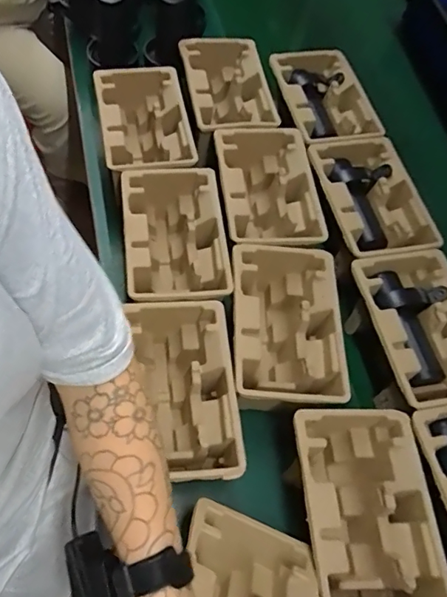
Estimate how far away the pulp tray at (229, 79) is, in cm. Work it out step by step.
Edges: (180, 43), (279, 125)
Actual span ≈ 23.3 cm
Span in the image = sqrt((279 - 180)^2 + (125 - 43)^2) = 129 px
Focal length ≈ 460 px
Depth = focal length * actual span / span in the image = 460 * 23.3 / 129 = 83.1 cm
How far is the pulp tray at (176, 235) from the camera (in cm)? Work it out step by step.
Edges: (175, 169), (175, 300)
Actual span ≈ 20.7 cm
Span in the image = 300 - 169 = 131 px
Depth = focal length * actual span / span in the image = 460 * 20.7 / 131 = 72.7 cm
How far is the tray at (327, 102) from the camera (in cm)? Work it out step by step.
Edges: (271, 55), (384, 134)
Actual span ≈ 25.4 cm
Span in the image = sqrt((384 - 271)^2 + (134 - 55)^2) = 138 px
Depth = focal length * actual span / span in the image = 460 * 25.4 / 138 = 84.7 cm
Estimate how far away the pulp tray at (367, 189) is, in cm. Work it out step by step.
Edges: (309, 146), (442, 244)
Actual span ≈ 27.0 cm
Span in the image = sqrt((442 - 309)^2 + (244 - 146)^2) = 165 px
Depth = focal length * actual span / span in the image = 460 * 27.0 / 165 = 75.3 cm
